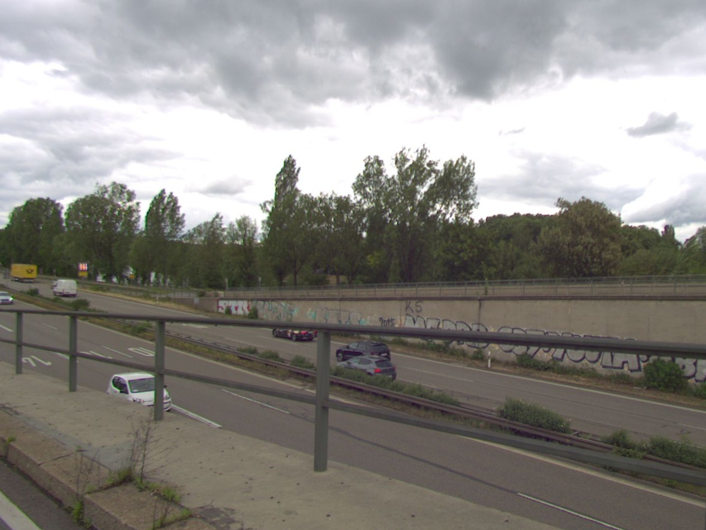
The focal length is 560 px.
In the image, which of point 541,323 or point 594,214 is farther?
point 594,214

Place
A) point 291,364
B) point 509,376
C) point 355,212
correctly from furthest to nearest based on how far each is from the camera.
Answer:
1. point 355,212
2. point 509,376
3. point 291,364

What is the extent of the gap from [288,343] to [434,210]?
81.2ft

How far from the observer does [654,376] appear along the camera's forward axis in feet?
99.0

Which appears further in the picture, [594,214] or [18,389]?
[594,214]

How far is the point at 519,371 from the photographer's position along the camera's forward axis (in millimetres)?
35764

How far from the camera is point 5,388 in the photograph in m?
7.98

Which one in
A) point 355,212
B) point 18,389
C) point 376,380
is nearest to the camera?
point 18,389

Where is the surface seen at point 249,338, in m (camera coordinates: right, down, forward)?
(-9.18, 6.36, 51.16)

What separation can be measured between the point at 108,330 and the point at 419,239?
3189cm

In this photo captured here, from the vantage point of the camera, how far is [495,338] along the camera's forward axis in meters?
38.9

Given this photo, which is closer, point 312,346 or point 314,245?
point 312,346

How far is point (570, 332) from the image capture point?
114 ft

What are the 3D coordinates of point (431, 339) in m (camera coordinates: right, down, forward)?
(6.25, 5.72, 43.39)

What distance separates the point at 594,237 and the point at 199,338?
3488cm

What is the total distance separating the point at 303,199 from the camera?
245 feet

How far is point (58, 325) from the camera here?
5736cm

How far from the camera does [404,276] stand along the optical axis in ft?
229

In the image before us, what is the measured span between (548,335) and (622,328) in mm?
4920

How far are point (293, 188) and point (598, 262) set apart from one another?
4331cm

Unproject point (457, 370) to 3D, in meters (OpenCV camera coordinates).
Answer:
(7.03, 6.88, 36.83)

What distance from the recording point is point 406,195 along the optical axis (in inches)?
2421

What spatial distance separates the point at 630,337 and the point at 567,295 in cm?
1008
